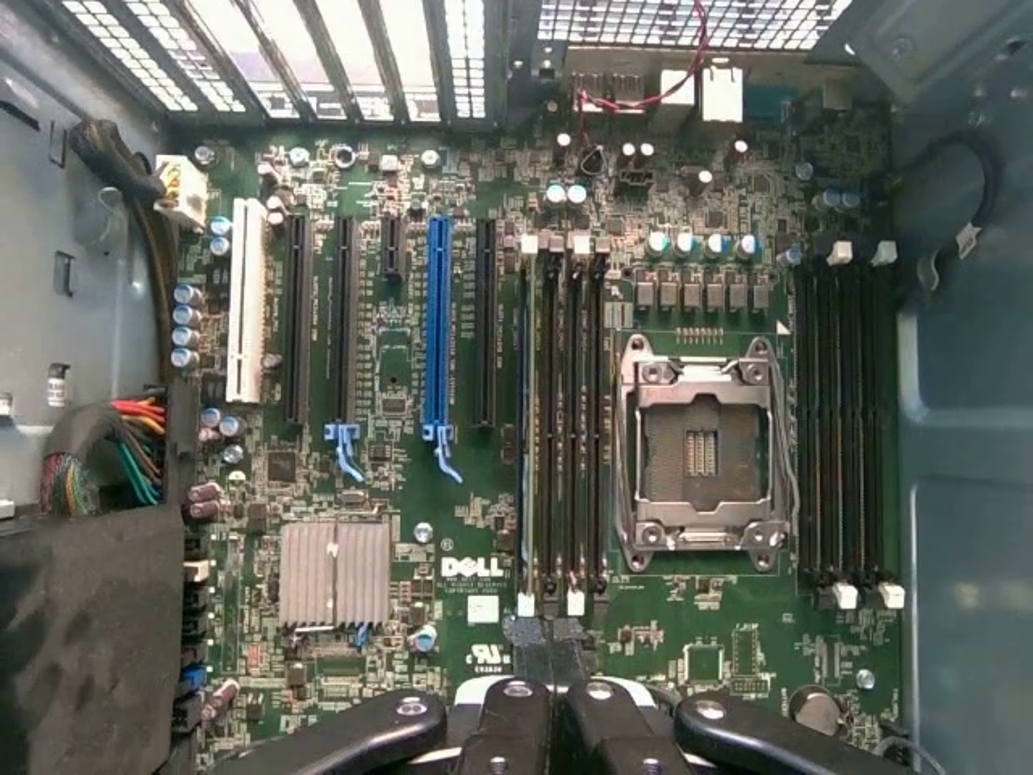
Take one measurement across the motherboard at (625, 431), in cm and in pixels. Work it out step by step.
Real span ≈ 30.5 cm
Edge pixels: (198, 442), (892, 425)
Span in pixels = sqrt((892 - 198)^2 + (442 - 425)^2) = 694 px
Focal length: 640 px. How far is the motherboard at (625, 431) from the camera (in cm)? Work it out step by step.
Depth = focal length * real span / span in pixels = 640 * 30.5 / 694 = 28.1 cm
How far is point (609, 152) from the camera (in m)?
0.288
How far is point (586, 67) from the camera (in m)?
0.267
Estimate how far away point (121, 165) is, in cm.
22.2
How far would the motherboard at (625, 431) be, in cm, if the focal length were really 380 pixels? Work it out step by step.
Depth = focal length * real span / span in pixels = 380 * 30.5 / 694 = 16.7 cm
